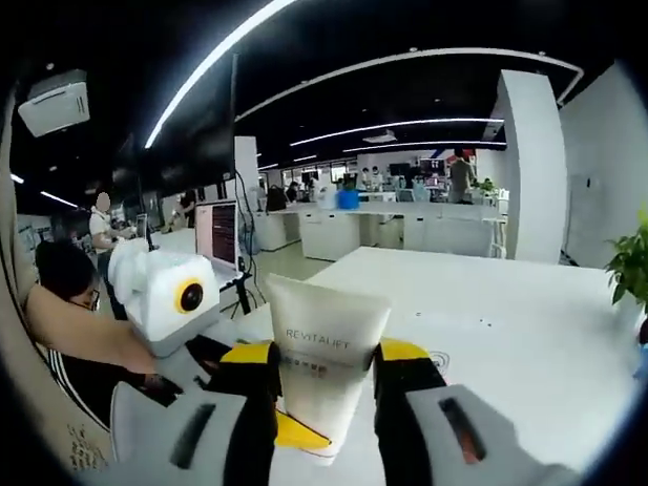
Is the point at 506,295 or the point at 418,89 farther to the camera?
the point at 418,89

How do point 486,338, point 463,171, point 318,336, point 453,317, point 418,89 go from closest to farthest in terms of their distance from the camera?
point 318,336 < point 486,338 < point 453,317 < point 418,89 < point 463,171

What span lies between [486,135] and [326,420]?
617.8cm

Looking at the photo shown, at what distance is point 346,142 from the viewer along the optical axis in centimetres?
525.1

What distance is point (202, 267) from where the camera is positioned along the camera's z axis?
13.8cm

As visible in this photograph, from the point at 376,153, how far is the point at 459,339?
18.243 ft

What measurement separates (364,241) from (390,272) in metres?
2.342

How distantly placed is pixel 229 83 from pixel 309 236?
9.384 ft

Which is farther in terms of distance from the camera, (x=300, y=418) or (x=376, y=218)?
(x=376, y=218)

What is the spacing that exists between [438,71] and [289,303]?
3.398 meters

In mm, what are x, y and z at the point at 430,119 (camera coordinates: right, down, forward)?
(2205, -2595, 3708)

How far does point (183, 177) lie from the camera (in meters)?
0.618

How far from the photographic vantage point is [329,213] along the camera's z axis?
293.2 cm

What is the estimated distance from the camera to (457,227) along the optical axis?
3.611 feet

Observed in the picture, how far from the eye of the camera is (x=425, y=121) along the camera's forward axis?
12.378 feet

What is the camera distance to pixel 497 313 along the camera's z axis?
48.8cm

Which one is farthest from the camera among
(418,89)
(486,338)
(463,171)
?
(463,171)

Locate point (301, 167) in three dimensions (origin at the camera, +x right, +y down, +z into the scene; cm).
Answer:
(-57.0, -194.1, 543.5)

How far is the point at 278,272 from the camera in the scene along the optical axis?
2999 millimetres

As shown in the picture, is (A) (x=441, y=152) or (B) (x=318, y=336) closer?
(B) (x=318, y=336)

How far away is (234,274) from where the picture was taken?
0.663m

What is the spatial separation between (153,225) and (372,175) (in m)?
5.223

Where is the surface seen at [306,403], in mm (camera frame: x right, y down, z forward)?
(-11, 97, 107)
